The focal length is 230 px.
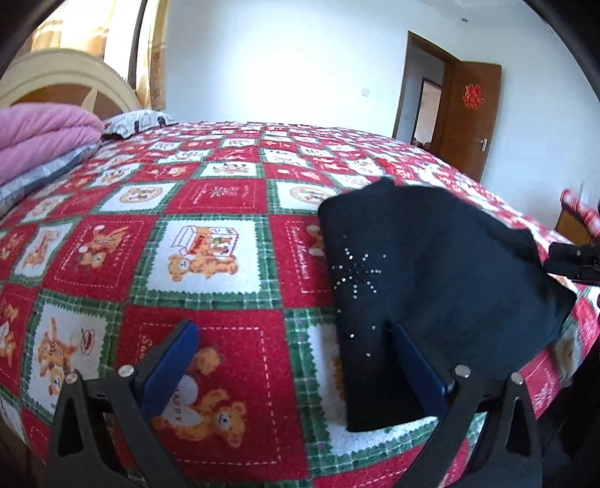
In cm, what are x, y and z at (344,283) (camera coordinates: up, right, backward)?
(-1.5, 2.8, -12.5)

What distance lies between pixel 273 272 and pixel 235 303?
3.3cm

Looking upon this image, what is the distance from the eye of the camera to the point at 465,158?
1970 millimetres

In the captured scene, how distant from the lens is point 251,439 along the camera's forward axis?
3.00 inches

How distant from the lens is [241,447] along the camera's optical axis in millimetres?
73

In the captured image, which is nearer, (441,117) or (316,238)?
(316,238)

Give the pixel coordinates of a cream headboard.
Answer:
[64, 75]

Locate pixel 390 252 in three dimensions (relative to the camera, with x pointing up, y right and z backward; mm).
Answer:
(2, 62, -136)

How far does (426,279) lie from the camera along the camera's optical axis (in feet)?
0.408

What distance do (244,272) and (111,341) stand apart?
95 millimetres

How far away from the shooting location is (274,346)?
11.1cm

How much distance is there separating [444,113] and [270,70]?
2.262 m

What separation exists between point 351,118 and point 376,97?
412 mm

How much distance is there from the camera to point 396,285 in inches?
4.81

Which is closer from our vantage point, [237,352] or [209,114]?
[237,352]

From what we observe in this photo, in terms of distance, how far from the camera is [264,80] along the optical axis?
5.777ft

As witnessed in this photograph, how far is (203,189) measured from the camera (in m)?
0.229

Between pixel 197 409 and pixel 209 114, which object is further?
pixel 209 114
